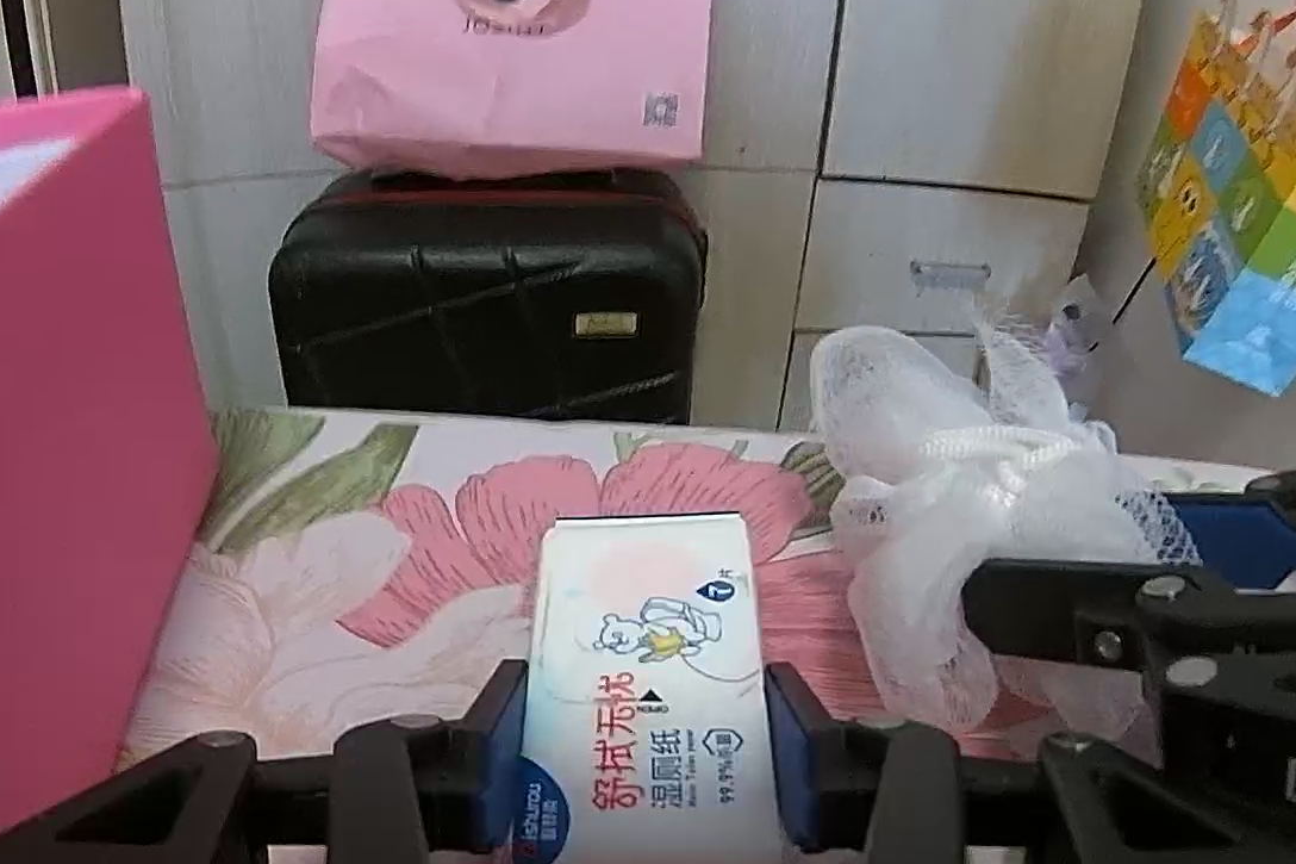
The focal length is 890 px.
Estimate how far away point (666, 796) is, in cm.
13.2
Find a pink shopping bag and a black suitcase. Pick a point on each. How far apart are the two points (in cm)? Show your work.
Pink shopping bag: pixel (512, 16), depth ≈ 62.1 cm
Black suitcase: pixel (553, 296), depth ≈ 66.4 cm
Gap across the image ≈ 22.3 cm
Depth gap = 66.4 - 62.1 = 4.3 cm
Total distance = √(gap across the image² + depth gap²) = √(22.3² + 4.3²) = 22.7 cm
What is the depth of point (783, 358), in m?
0.992
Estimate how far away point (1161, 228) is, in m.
0.634
